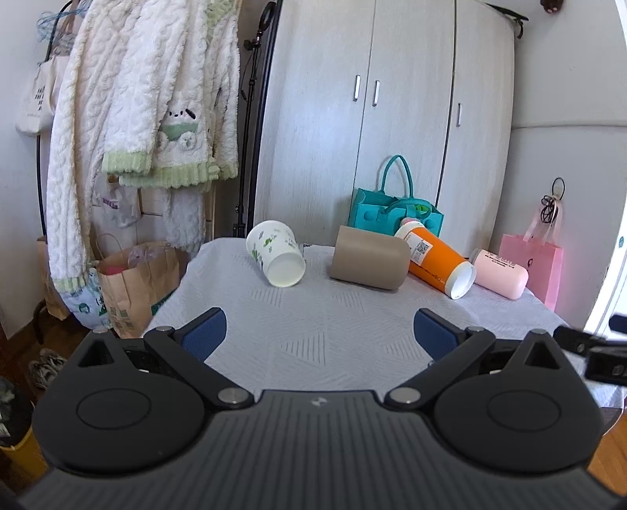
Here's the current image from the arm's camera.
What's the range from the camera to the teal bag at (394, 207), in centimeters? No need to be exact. The teal bag at (394, 207) sits about 85 cm away.
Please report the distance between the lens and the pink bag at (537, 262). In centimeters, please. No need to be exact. Estimated at 79 cm.
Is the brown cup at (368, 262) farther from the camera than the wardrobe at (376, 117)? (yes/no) no
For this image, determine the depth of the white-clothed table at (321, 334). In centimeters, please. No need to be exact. That's 29 cm.
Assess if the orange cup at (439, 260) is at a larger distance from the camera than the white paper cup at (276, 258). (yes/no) yes
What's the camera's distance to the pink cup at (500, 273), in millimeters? Maybe 420 mm.
